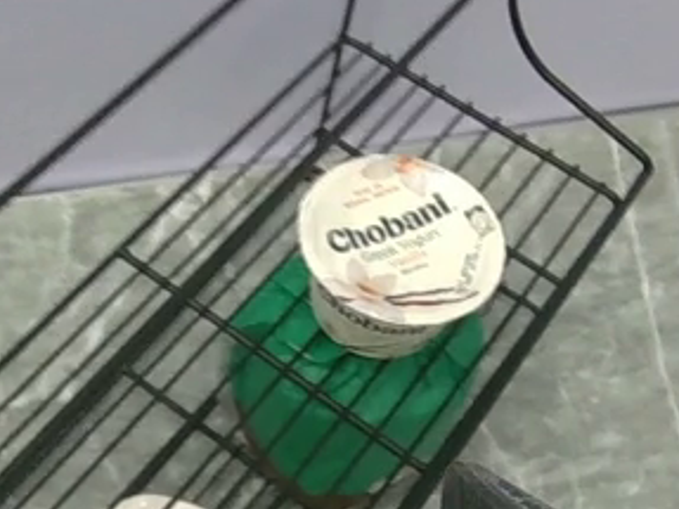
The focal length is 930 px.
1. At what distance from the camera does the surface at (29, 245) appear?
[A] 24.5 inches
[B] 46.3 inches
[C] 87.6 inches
A
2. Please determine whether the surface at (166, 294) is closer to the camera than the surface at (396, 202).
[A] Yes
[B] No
B
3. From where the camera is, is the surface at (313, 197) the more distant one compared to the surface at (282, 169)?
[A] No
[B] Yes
A
